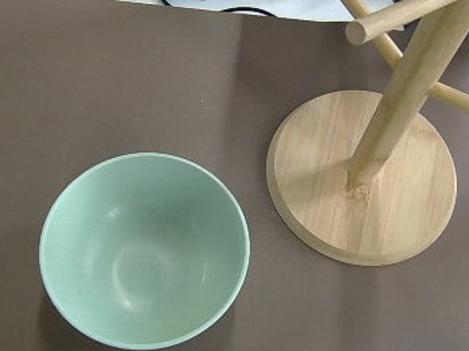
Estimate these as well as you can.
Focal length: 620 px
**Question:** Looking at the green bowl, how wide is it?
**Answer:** 0.133 metres

